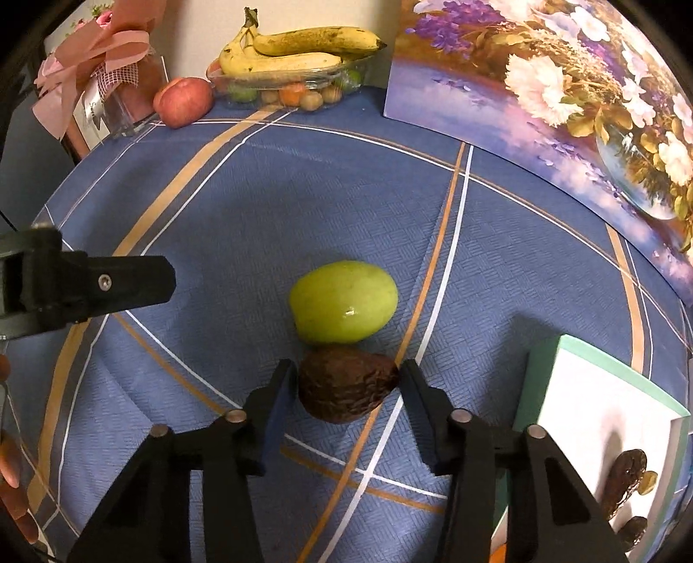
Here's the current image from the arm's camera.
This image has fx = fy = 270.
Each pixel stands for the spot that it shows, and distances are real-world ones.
1. Please estimate how far the spot at 289,422 lies from the spot at 161,257.
Approx. 3.7 inches.
2. How distant is the spot at 518,421 from the spot at 423,444?
Approx. 2.9 inches.
3. How distant is the spot at 159,251 from the spot at 174,337?
Approx. 2.8 inches.
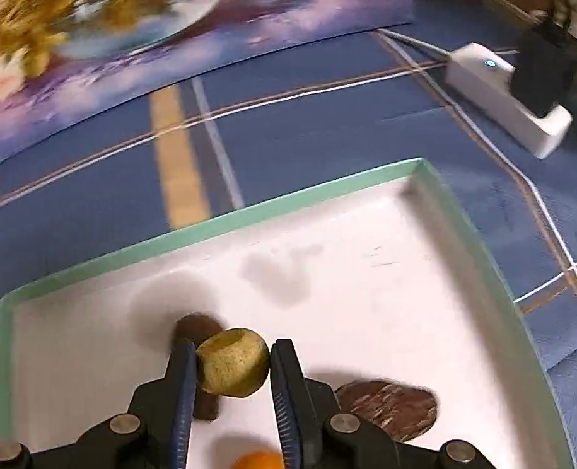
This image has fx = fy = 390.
4. Please estimate how far the spot at 460,434 lies from the spot at 263,322.
Approx. 5.0 inches.
5. How distant is the spot at 178,212 from the spot at 144,208?
Approx. 1.1 inches.
6. How distant is the spot at 161,91 from the spot at 171,210?
Approx. 6.3 inches.
